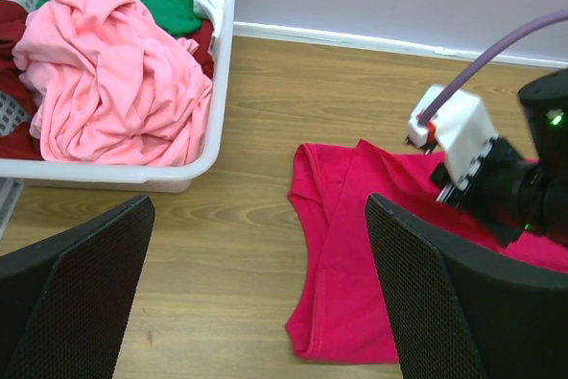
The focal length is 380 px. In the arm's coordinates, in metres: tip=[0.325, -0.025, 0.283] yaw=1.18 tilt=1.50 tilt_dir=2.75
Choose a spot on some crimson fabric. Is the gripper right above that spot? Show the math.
Crimson fabric: pixel (338, 324)
Where the gripper would land: (236, 334)
Gap right in the image ~ 0.099 m
Gap up in the image ~ 0.007 m
Image right, in the arm's axes = (cos(yaw), sin(yaw)) = (cos(1.18), sin(1.18)) = (0.381, 0.925)
Image up, in the arm's axes = (-sin(yaw), cos(yaw)) = (-0.925, 0.381)
Move = gap right * image right + gap up * image up = 0.099 * (0.381, 0.925) + 0.007 * (-0.925, 0.381) = (0.031, 0.094) m
Goal = tip + move = (0.325, -0.025) + (0.031, 0.094) = (0.356, 0.069) m
Distance to move = sqrt(0.031**2 + 0.094**2) = 0.099 m
Lined up (within 0.02 m)? 0.099 >= 0.02, so no
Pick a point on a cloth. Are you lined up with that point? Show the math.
Cloth: pixel (124, 89)
Where the gripper would land: (236, 334)
Gap right in the image ~ -0.119 m
Gap up in the image ~ 0.184 m
Image right, in the arm's axes = (cos(yaw), sin(yaw)) = (cos(1.18), sin(1.18)) = (0.381, 0.925)
Image up, in the arm's axes = (-sin(yaw), cos(yaw)) = (-0.925, 0.381)
Move = gap right * image right + gap up * image up = -0.119 * (0.381, 0.925) + 0.184 * (-0.925, 0.381) = (-0.216, -0.040) m
Goal = tip + move = (0.325, -0.025) + (-0.216, -0.040) = (0.109, -0.065) m
Distance to move = sqrt((-0.216)**2 + (-0.040)**2) = 0.220 m
Lined up (within 0.02 m)? 0.220 >= 0.02, so no
